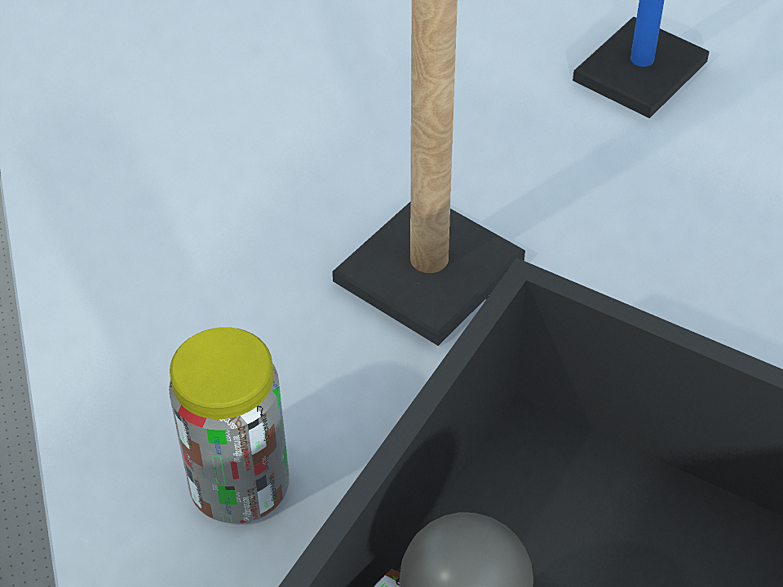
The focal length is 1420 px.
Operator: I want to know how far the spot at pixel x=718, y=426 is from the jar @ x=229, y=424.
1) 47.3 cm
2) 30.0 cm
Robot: 2
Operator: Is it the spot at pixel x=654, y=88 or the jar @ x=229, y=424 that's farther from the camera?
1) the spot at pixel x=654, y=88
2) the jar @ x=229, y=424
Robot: 1
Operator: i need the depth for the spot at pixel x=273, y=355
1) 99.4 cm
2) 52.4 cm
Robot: 1
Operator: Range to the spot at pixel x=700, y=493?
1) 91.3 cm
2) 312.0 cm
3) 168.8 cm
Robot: 1
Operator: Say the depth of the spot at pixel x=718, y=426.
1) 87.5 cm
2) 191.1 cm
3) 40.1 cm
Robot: 1
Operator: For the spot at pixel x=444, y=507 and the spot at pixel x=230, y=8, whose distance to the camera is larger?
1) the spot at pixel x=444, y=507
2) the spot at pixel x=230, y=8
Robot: 2
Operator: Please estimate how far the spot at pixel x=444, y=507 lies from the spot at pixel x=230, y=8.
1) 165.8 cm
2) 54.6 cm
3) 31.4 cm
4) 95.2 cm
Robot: 2
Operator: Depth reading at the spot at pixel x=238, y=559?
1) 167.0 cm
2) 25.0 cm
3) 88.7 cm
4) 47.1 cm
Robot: 3
